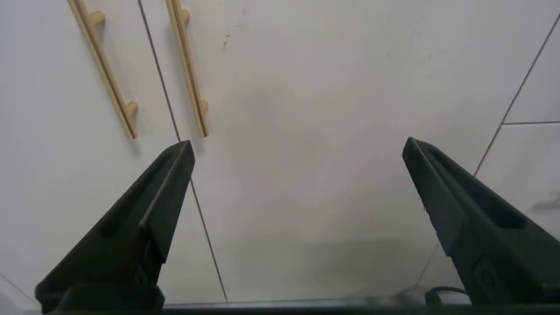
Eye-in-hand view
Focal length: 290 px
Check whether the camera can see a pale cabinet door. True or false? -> true
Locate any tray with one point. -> not visible
